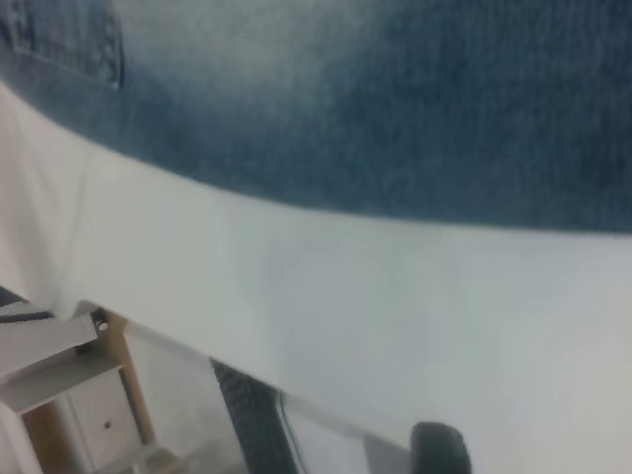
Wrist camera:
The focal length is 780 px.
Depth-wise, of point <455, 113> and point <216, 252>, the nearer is point <455, 113>.
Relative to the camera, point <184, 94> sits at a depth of 24.4 cm.
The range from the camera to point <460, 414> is 21.2 cm.
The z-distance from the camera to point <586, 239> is 16.5 cm.
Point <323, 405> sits 26.8 cm from the camera.
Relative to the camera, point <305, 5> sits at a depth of 18.4 cm.
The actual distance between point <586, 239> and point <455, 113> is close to 3.8 cm.
